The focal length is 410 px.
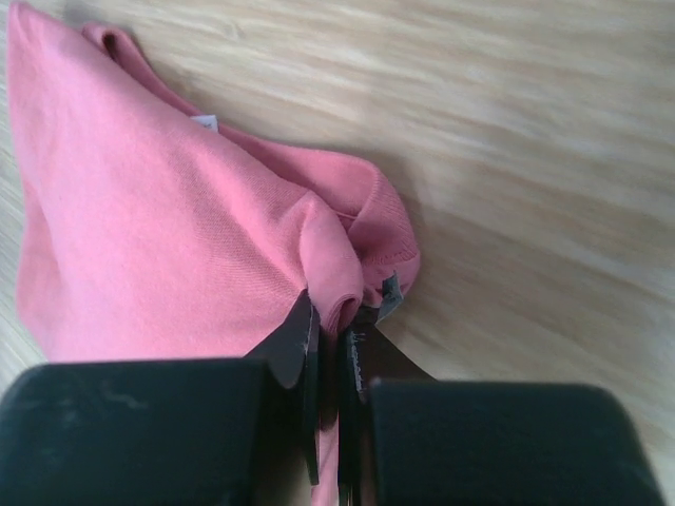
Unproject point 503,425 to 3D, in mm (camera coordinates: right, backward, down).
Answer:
(13, -32, 13)

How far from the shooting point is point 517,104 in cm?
11.1

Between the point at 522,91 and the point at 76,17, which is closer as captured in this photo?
the point at 522,91

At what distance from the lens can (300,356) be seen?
0.285 feet

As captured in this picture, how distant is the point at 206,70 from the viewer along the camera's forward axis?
0.565 feet

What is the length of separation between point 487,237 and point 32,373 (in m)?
0.114

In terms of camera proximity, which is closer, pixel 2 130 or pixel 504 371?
pixel 504 371

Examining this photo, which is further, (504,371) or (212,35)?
(212,35)

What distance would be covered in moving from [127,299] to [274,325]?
0.099m

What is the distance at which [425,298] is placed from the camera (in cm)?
13.9

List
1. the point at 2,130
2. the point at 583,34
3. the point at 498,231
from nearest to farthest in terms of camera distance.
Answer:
the point at 583,34 < the point at 498,231 < the point at 2,130

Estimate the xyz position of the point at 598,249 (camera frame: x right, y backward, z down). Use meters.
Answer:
(0.068, -0.107, -0.001)

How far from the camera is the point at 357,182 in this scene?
5.48 inches

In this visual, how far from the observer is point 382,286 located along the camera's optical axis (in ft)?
0.449

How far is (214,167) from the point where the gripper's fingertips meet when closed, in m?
0.068

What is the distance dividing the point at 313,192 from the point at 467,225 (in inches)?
2.20

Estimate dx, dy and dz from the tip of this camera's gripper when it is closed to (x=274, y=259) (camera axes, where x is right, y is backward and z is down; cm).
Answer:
(-2.1, -0.5, -1.5)

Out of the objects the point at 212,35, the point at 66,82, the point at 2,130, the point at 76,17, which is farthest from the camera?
the point at 2,130

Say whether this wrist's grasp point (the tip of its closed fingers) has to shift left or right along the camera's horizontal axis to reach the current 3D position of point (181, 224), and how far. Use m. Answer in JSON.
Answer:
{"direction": "left", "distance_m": 0.063}

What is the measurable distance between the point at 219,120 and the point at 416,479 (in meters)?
0.168

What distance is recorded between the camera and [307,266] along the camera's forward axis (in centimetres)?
13.3

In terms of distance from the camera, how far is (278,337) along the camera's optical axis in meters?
0.099

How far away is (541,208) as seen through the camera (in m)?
0.113

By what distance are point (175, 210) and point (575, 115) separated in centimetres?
14.7

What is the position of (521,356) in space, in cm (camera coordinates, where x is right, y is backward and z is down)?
(5.5, -12.5, 3.2)

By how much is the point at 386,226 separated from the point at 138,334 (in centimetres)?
15.1

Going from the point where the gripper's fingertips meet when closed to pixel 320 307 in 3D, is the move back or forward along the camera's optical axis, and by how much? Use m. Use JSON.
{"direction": "back", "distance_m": 0.032}
